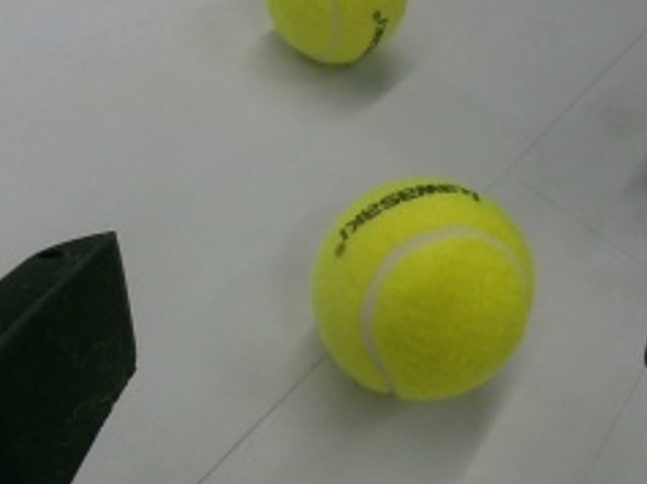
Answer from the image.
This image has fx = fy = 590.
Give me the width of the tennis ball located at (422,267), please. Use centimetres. 6.1 cm
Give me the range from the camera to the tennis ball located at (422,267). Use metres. 0.151 m
